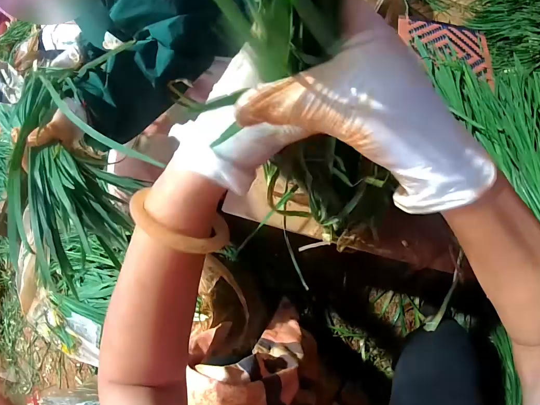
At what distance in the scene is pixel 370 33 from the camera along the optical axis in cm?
12.8

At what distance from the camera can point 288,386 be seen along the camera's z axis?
0.409 metres

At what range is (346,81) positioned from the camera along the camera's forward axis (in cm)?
13.3

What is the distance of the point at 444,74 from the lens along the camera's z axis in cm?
51.5

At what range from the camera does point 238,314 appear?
24.39 inches

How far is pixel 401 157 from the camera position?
139 mm

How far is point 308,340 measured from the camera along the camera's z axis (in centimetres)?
63.9

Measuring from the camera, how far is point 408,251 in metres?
0.453

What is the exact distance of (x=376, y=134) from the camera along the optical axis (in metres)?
0.138

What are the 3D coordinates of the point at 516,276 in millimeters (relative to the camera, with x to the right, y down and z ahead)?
(158, 48, 155)
